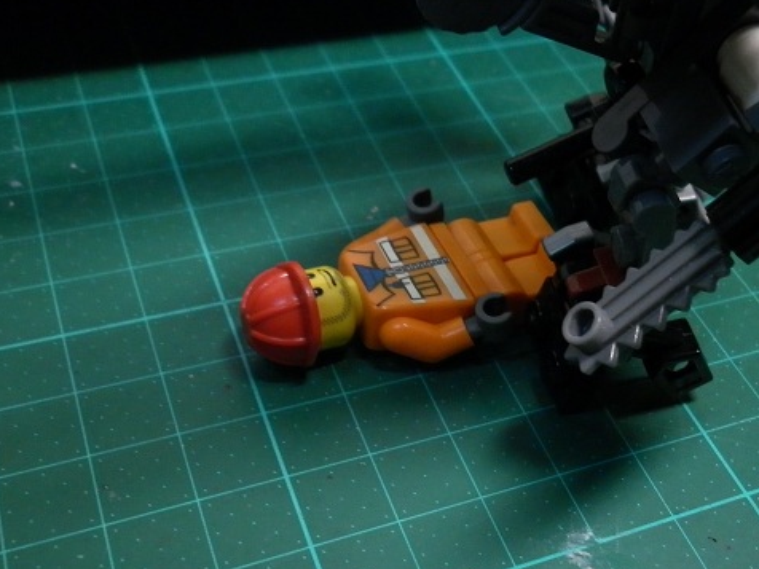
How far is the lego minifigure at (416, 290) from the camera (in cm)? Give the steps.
Opposite edges: (268, 362), (546, 218)
Physical span ≈ 4.1 cm
Apparent span = √((546 − 268)² + (362 − 218)²) = 313 px
Focal length ≈ 1030 px
Depth = focal length × physical span / apparent span = 1030 × 4.1 / 313 = 13.5 cm
